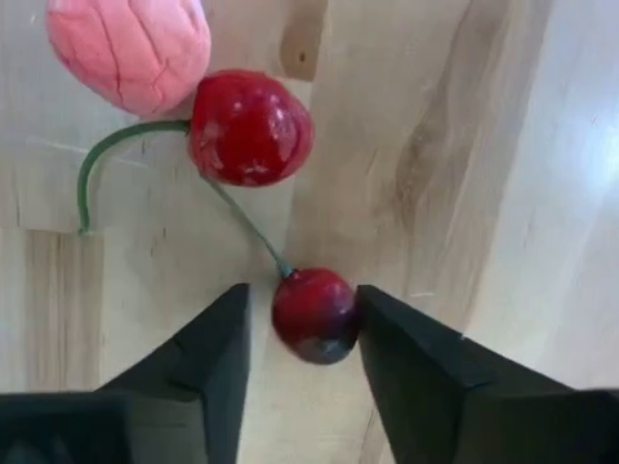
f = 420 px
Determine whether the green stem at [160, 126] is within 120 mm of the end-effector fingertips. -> Yes
